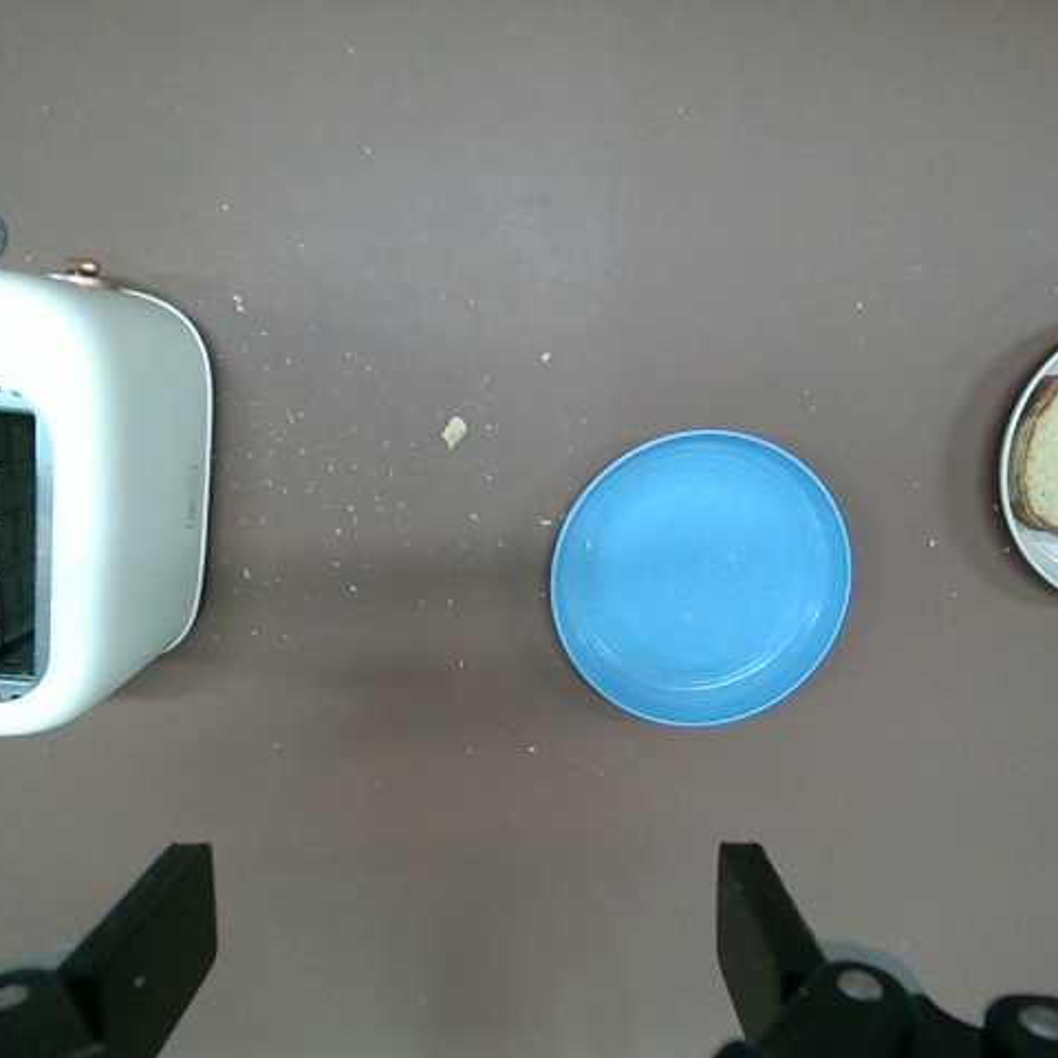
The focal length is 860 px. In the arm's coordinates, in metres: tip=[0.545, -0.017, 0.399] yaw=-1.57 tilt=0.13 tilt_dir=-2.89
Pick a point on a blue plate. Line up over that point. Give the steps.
Blue plate: pixel (699, 574)
Spot straight below the gripper: (486, 501)
Offset right in the picture: about 0.141 m
Offset up in the picture: about -0.052 m
Picture right, in the arm's axes = (cos(yaw), sin(yaw)) = (cos(-1.57), sin(-1.57)) = (0.001, -1.000)
Picture up, in the arm's axes = (-sin(yaw), cos(yaw)) = (1.000, 0.001)
Move = offset right * picture right + offset up * picture up = 0.141 * (0.001, -1.000) + (-0.052) * (1.000, 0.001) = (-0.052, -0.141) m
New position = tip + move = (0.545, -0.017) + (-0.052, -0.141) = (0.493, -0.158) m
Distance to move = sqrt((-0.052)^2 + (-0.141)^2) = 0.150 m
Lined up already (within 0.02 m)? 0.150 >= 0.02, so no
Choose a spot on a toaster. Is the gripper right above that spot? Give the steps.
Toaster: pixel (67, 380)
Spot straight below the gripper: (486, 501)
Offset right in the picture: about -0.186 m
Offset up in the picture: about 0.089 m
Picture right, in the arm's axes = (cos(yaw), sin(yaw)) = (cos(-1.57), sin(-1.57)) = (0.001, -1.000)
Picture up, in the arm's axes = (-sin(yaw), cos(yaw)) = (1.000, 0.001)
Move = offset right * picture right + offset up * picture up = -0.186 * (0.001, -1.000) + 0.089 * (1.000, 0.001) = (0.089, 0.186) m
New position = tip + move = (0.545, -0.017) + (0.089, 0.186) = (0.634, 0.169) m
Distance to move = sqrt(0.089^2 + 0.186^2) = 0.206 m
Lined up (within 0.02 m)? 0.206 >= 0.02, so no
